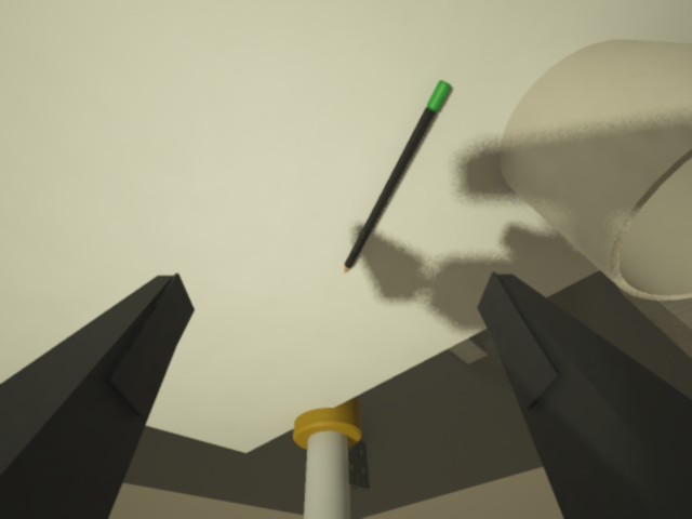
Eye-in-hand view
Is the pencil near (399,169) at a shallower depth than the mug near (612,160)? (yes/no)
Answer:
no
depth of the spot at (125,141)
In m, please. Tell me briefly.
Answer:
The camera sees the spot at (125,141) at a depth of 0.17 meters.
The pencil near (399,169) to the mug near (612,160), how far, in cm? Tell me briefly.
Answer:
From the pencil near (399,169) to the mug near (612,160) it is 10 centimeters.
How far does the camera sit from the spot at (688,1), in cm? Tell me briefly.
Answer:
Along the camera's viewing axis, the spot at (688,1) is 14 centimeters out.
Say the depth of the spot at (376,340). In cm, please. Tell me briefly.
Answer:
Seen from the camera, the spot at (376,340) lies at a depth of 29 centimeters.
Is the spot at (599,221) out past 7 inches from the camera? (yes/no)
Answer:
no
